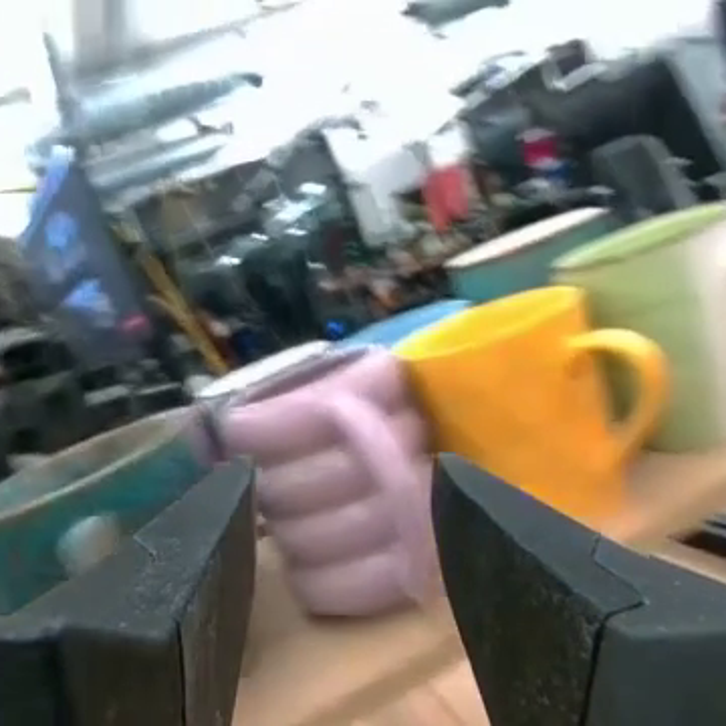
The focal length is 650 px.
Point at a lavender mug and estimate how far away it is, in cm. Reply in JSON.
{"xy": [335, 485], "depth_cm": 26.7}
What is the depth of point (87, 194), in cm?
112.0
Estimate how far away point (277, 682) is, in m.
0.27
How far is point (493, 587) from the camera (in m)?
0.08
